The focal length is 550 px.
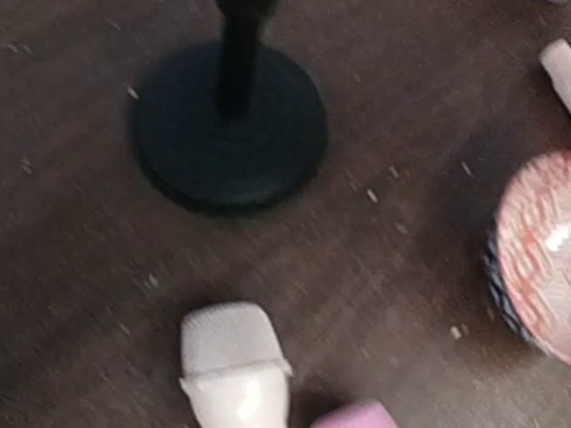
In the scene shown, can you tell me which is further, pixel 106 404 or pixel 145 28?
pixel 145 28

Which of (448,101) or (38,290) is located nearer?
(38,290)

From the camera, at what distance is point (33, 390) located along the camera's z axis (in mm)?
251

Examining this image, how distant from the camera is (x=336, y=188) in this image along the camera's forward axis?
1.022 ft

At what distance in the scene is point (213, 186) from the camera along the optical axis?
0.285 m

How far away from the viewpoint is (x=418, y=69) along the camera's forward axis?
13.75 inches

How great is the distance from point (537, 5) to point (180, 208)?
32.1 centimetres

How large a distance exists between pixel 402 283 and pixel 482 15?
21.9cm

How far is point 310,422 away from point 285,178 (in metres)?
0.127

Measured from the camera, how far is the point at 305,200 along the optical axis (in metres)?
0.306

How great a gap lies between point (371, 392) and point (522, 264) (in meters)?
0.117

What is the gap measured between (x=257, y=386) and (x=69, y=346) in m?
0.104

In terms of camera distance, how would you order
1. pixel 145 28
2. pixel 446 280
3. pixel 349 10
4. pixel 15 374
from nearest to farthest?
1. pixel 15 374
2. pixel 446 280
3. pixel 145 28
4. pixel 349 10

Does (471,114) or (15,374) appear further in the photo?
(471,114)

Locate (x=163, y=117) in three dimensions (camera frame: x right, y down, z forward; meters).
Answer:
(-0.066, -0.052, 0.294)

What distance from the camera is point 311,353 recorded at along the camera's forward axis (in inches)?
10.96

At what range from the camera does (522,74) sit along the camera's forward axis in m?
0.364

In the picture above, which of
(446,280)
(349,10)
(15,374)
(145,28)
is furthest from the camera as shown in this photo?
(349,10)

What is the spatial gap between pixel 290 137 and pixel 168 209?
7.6 cm

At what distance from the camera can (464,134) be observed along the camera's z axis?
1.107 ft

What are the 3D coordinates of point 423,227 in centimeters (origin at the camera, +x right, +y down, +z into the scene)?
(7.9, 0.8, 31.1)

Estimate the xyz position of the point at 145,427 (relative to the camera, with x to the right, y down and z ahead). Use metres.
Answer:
(-0.070, 0.105, 0.254)

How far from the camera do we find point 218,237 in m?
0.292
